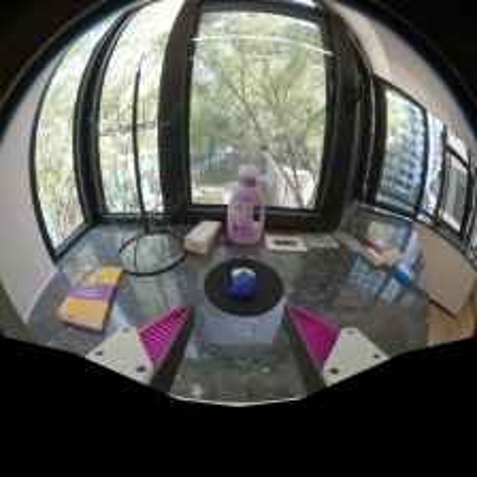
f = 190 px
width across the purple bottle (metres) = 0.114
